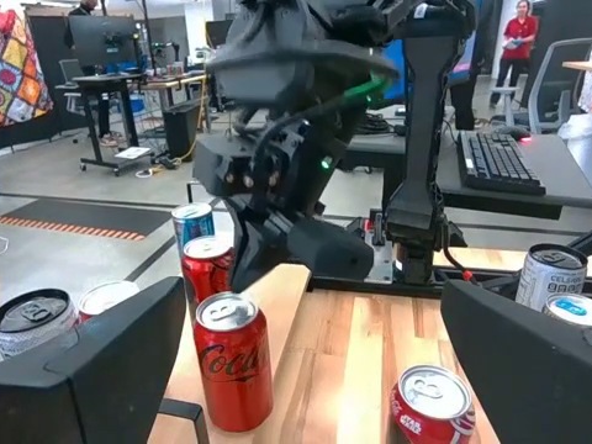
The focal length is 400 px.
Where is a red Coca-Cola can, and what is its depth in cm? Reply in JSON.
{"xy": [432, 412], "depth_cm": 29.5}
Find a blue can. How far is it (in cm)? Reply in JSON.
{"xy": [194, 223], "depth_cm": 51.0}
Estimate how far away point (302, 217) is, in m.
0.290
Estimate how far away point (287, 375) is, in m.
0.495
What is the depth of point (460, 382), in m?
0.318
